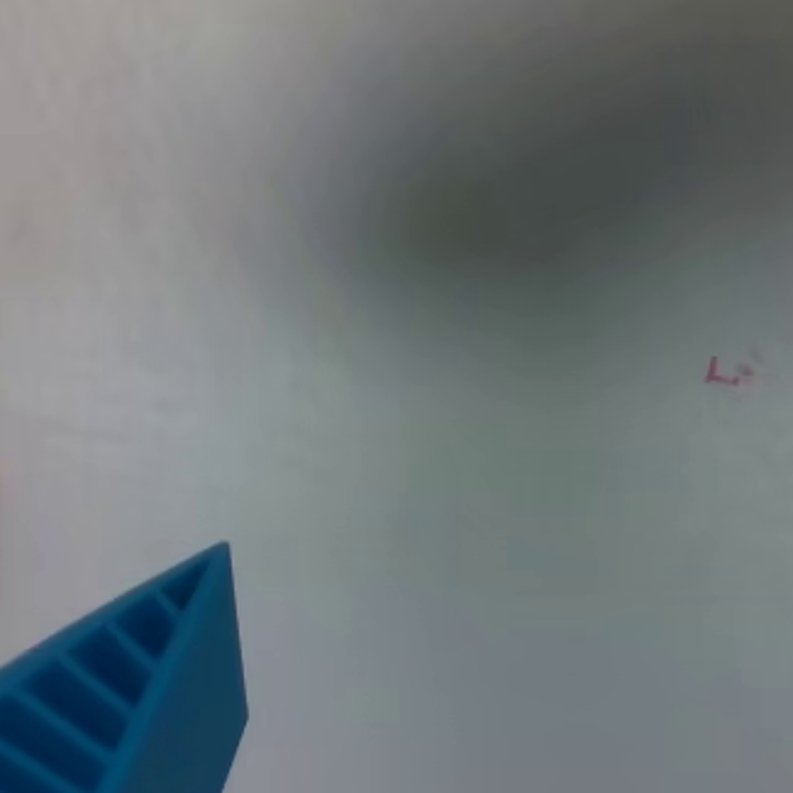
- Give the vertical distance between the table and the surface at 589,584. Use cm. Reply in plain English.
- Measured up from the table, the surface at 589,584 is at 0.0 cm.
